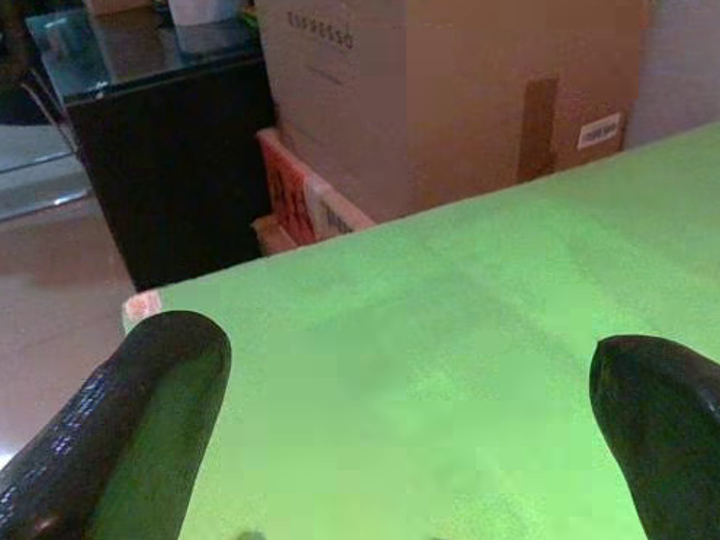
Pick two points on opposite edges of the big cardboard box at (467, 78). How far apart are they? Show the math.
Actual size ≈ 43.4 cm
Opposite edges: (270, 78), (637, 78)
Apparent size = 637 - 270 = 367 px
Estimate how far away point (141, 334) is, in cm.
8.8
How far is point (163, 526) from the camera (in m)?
0.076
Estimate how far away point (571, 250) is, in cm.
41.6
